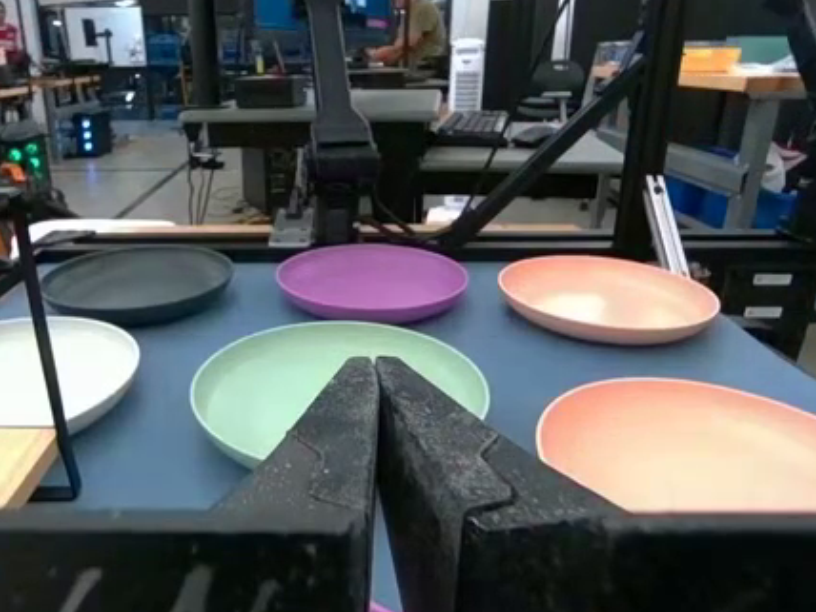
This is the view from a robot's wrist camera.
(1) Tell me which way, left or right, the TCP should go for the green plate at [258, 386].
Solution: left
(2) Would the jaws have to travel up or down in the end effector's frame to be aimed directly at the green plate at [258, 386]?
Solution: down
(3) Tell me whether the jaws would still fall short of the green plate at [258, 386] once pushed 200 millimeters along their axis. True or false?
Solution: true
